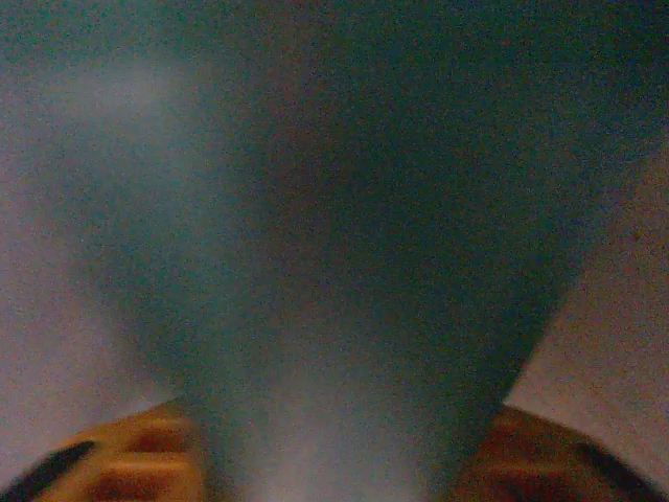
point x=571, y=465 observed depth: 5.8 cm.
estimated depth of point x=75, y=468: 5.8 cm.
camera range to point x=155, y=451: 7.2 cm.
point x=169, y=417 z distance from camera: 7.2 cm.
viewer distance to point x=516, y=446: 7.0 cm.
